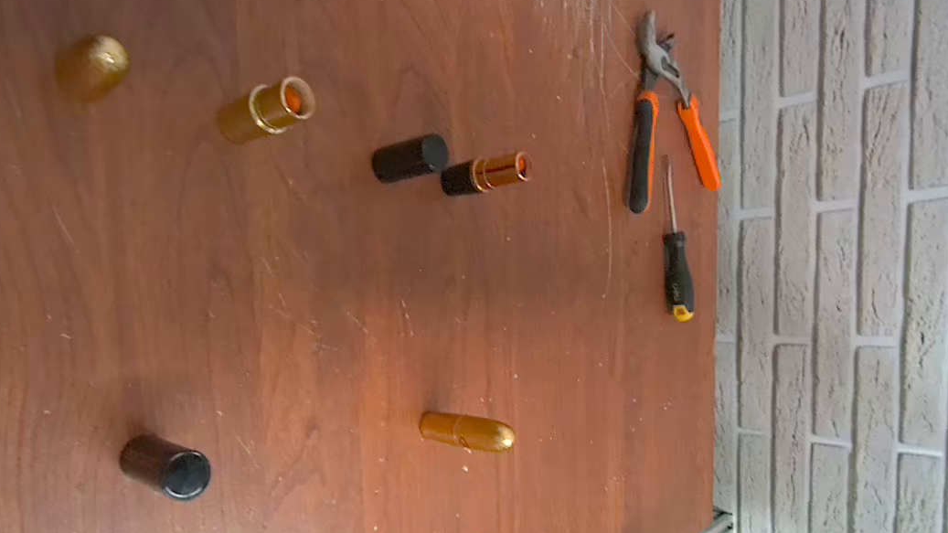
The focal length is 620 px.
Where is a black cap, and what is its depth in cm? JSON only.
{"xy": [423, 155], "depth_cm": 34.9}
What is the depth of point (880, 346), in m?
0.696
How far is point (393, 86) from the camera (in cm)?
37.7
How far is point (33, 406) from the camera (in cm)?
25.0
